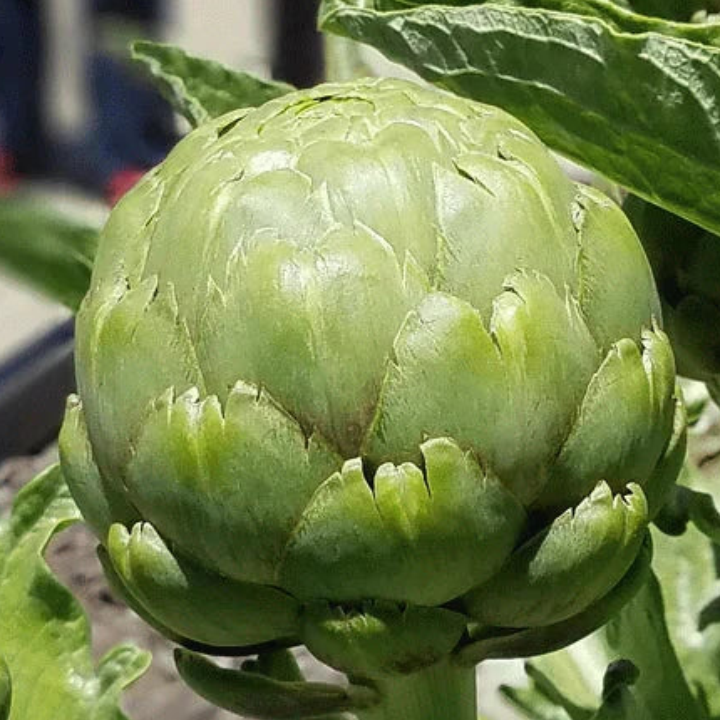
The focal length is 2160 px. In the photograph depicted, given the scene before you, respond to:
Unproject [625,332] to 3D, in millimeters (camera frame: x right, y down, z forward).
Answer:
(44, -5, 359)

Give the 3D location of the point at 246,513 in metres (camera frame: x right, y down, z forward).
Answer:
(-0.02, 0.02, 0.34)

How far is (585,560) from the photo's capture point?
35 centimetres

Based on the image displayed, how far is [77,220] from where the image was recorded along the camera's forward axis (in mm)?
542

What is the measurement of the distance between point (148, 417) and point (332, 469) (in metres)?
0.03

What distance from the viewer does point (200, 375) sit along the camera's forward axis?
1.12ft

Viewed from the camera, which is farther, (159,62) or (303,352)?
(159,62)

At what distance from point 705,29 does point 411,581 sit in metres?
0.12

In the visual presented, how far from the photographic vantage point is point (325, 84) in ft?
1.28

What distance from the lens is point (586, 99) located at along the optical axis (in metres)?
0.38

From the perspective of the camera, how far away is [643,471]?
1.19 ft

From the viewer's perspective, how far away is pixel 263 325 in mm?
332

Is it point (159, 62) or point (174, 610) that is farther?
point (159, 62)

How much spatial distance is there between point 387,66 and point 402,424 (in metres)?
0.32

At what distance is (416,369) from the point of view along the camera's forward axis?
33 centimetres

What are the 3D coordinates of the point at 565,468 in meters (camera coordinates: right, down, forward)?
(0.03, 0.02, 0.35)

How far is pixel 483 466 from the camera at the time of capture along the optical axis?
34 centimetres

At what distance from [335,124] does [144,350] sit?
0.05 meters

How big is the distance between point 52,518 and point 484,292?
0.57 feet

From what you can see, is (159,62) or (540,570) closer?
(540,570)

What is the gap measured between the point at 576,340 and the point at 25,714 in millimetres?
193
